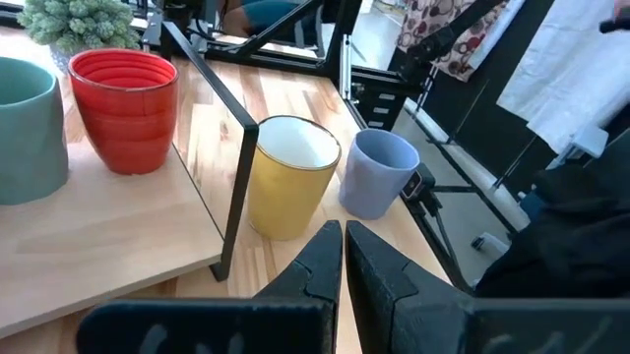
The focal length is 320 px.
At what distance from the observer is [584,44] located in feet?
5.45

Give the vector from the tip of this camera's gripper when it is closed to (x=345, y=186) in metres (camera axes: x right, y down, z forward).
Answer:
(0.027, -0.010, 0.324)

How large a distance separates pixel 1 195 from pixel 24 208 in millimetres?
18

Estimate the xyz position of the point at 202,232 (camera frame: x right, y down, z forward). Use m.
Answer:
(-0.108, 0.050, 0.299)

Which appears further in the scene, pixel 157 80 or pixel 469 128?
pixel 469 128

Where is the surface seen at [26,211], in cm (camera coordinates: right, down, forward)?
(-24.8, 2.7, 26.8)

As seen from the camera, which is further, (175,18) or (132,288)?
(175,18)

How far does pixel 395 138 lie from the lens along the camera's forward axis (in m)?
0.44

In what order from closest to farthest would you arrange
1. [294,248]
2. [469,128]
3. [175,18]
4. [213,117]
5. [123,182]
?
[123,182]
[294,248]
[213,117]
[175,18]
[469,128]

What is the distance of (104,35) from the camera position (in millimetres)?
477

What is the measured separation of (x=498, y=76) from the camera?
2.22 meters

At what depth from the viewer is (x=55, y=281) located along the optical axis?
23.3 centimetres

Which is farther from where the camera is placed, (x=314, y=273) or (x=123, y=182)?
(x=123, y=182)

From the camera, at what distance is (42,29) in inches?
17.66

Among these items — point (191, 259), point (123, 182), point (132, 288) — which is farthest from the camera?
point (123, 182)

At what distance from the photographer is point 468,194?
6.967ft

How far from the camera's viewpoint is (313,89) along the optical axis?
733 mm

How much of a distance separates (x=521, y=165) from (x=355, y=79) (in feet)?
5.78

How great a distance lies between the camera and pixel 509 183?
2.15m

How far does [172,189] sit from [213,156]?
5.34 inches

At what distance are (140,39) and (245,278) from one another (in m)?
0.59

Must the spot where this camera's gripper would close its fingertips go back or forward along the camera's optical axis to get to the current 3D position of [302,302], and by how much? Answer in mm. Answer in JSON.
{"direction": "back", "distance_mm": 75}

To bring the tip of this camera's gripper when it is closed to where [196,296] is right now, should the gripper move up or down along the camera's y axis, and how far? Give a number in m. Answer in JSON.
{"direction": "down", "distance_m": 0.091}

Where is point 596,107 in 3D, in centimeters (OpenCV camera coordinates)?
(138.8, -35.9, 156.9)

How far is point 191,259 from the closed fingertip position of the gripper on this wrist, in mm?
211

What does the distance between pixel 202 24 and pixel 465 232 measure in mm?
1654

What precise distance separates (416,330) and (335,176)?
0.45 m
